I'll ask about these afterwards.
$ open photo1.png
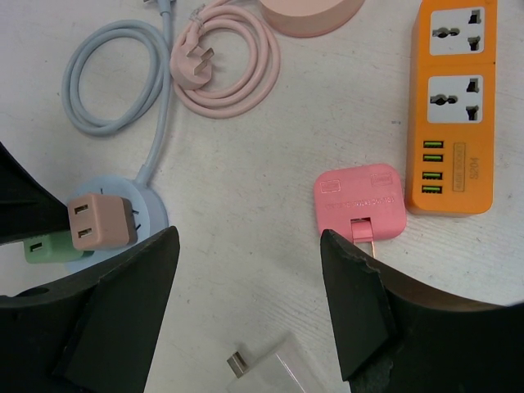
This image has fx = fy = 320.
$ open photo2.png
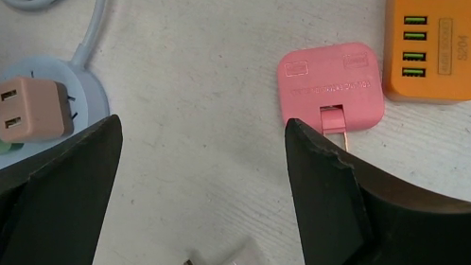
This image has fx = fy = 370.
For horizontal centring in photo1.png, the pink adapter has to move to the left.
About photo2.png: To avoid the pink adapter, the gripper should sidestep left.
